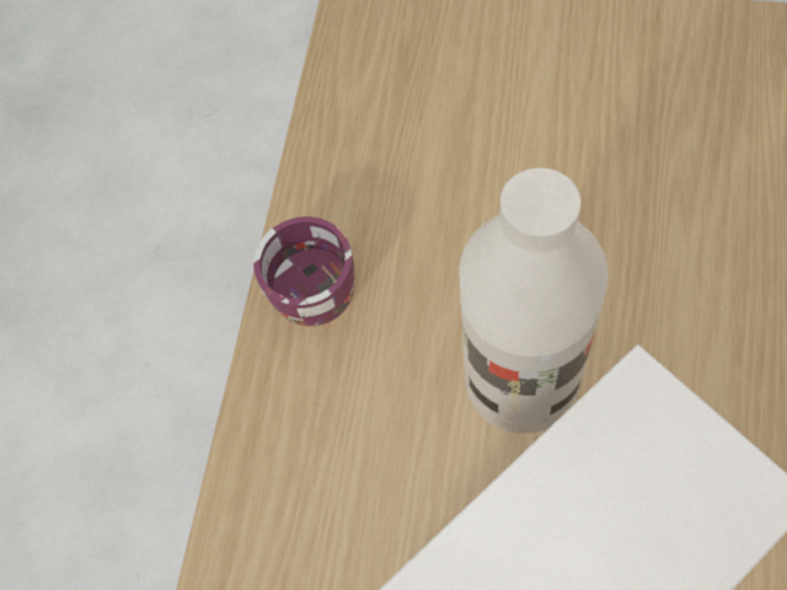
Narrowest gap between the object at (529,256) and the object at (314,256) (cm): 7.6
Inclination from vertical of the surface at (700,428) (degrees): 90
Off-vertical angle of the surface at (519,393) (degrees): 0
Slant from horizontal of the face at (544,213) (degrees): 0
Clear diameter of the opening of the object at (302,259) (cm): 4.9
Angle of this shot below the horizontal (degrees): 64
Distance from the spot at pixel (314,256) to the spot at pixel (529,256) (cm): 22.1
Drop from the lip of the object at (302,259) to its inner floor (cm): 3.0
